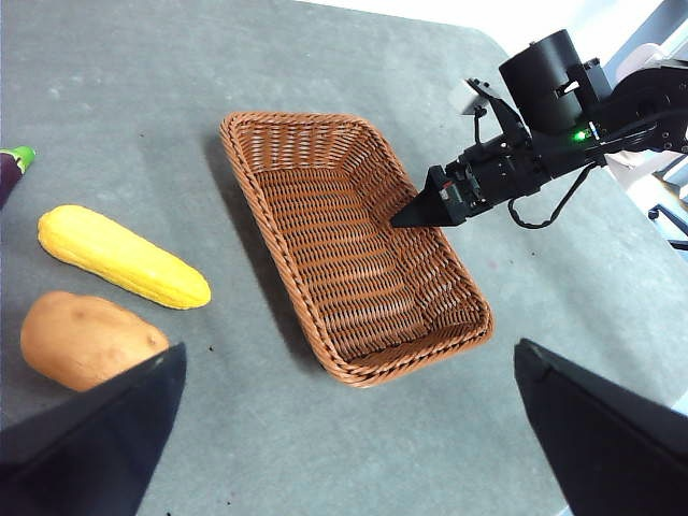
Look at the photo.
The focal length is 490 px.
Q1. How far are the tips of the gripper jaws from the basket at (388,303)? Use mm. Leave out the unit.
A1. 366

Q2. Which way must you shift to be aligned with the bumpy yellow vegetable at (75,233): left or right?
A2. left

Q3. The potato at (80,339) is on the left or the right of the end effector?
A3. left

Q4. if the hand moves 70 millimeters straight ahead, does it still fall short of the potato at (80,339)
A4. Yes.

